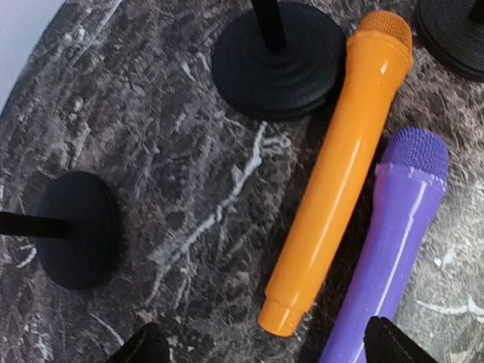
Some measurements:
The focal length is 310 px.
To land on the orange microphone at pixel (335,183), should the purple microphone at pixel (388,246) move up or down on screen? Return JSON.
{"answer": "up"}
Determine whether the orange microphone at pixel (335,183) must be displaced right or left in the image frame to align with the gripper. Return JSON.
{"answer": "left"}
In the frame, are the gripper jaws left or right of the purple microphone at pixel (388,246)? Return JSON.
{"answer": "left"}
